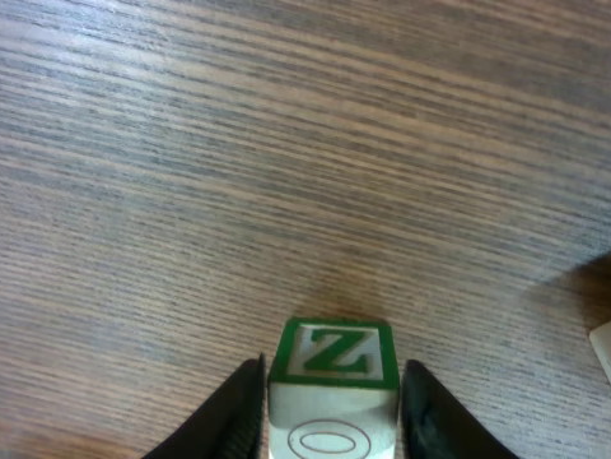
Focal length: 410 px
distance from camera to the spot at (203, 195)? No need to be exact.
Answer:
11 cm.
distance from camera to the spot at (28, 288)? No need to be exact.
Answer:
13 cm.
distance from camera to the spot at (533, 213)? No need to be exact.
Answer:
10 cm.
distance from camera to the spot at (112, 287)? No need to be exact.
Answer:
13 cm.
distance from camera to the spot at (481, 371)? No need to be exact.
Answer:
12 cm.
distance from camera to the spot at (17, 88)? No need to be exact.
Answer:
11 cm.
